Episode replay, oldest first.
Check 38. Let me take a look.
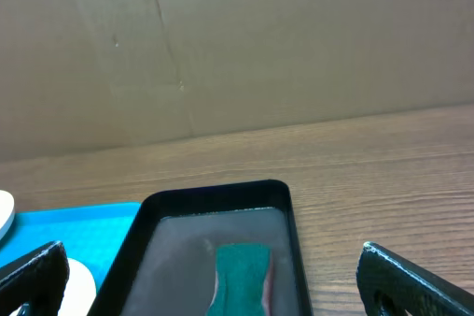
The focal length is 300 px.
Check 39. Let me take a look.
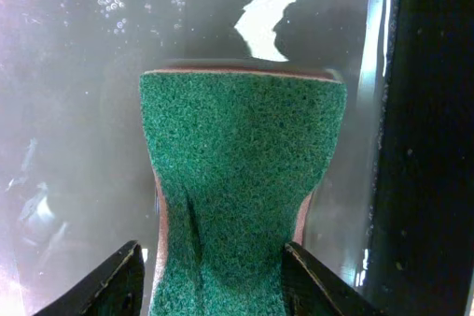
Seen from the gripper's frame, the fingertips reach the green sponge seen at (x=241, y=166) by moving 0.8 centimetres right, 3.1 centimetres up and 0.2 centimetres forward.
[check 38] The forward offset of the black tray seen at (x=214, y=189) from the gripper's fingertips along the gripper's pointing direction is 26.2 centimetres.
